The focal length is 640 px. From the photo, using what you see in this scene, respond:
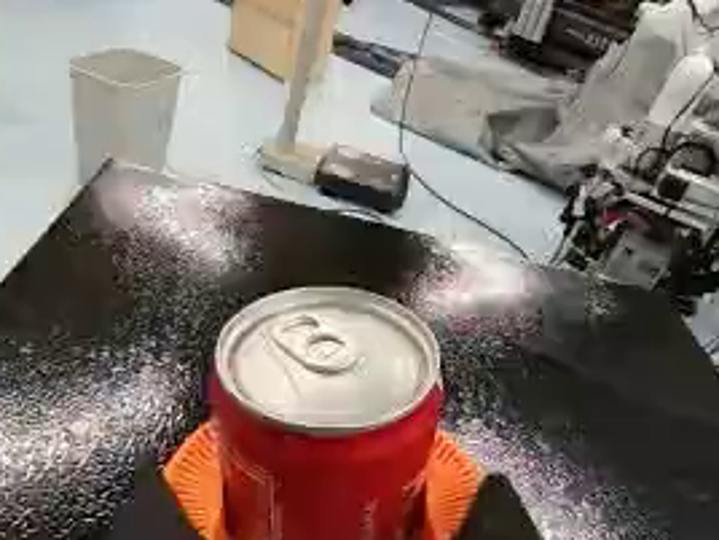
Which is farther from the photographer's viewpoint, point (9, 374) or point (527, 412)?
point (527, 412)

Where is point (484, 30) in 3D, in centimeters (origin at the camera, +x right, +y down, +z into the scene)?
(112.3, -216.3, 622.7)

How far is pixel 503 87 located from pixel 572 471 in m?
4.148

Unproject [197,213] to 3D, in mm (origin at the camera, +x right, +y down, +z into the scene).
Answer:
(-118, -39, 462)

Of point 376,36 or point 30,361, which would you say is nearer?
point 30,361

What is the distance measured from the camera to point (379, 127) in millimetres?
3322

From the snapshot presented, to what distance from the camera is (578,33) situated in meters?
5.326

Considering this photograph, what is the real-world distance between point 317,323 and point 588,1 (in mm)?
5671

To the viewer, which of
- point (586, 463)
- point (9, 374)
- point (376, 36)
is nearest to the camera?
point (9, 374)

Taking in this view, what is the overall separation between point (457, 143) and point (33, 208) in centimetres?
204.0

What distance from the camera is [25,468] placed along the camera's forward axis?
0.825 feet

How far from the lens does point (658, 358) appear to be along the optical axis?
1.521 feet

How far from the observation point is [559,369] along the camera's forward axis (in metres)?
0.416

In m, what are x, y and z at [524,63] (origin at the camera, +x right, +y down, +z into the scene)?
(1.288, -1.612, 5.361)

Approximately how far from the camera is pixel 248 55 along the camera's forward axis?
371.0cm

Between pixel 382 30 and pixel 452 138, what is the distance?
231.5cm

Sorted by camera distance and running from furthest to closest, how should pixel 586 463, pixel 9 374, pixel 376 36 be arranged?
pixel 376 36 → pixel 586 463 → pixel 9 374

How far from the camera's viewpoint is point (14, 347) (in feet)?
1.007

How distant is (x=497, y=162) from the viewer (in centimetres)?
322.5

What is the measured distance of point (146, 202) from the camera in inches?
17.94

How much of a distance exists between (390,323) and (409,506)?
5.1 cm

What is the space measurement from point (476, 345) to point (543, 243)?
2.265 meters

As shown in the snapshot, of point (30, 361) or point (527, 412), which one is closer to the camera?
point (30, 361)
